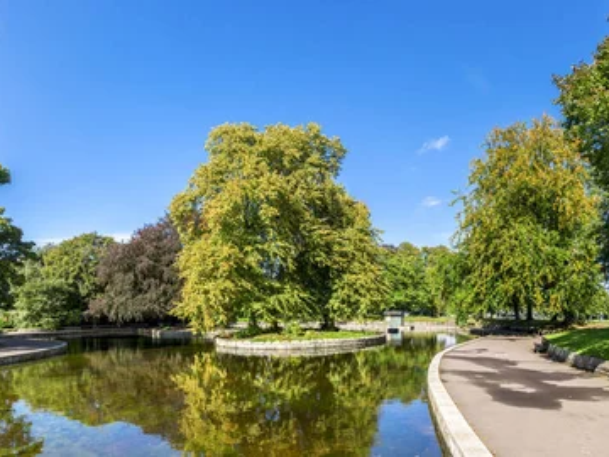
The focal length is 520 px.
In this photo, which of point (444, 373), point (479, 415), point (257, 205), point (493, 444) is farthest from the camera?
point (257, 205)

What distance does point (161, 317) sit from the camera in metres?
43.9

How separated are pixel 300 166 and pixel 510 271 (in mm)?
14095

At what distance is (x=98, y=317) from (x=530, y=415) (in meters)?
41.6

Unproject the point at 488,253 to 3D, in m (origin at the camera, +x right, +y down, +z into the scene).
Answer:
(10.71, 1.46, 32.93)

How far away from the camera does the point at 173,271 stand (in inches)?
1699

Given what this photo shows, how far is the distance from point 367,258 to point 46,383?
2168cm

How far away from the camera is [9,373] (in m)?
20.2

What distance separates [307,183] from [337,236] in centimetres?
395

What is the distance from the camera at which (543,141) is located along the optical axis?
110 ft

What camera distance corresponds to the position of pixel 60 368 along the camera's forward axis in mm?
21826

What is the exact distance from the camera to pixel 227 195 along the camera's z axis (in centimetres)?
2934

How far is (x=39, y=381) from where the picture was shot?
18078 millimetres

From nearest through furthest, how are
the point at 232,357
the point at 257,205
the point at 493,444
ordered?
the point at 493,444 < the point at 232,357 < the point at 257,205

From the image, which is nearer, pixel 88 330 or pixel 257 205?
pixel 257 205

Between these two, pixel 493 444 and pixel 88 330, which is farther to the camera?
pixel 88 330

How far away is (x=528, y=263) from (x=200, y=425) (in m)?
24.5

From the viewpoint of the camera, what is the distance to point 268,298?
30.4 meters

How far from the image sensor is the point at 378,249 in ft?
119

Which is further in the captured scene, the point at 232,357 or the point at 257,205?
the point at 257,205

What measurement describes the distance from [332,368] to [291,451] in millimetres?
12129

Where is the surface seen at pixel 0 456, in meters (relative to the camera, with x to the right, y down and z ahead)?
(-5.75, 4.33, 9.23)

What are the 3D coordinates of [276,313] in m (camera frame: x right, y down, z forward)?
(-1.75, 5.10, 31.28)
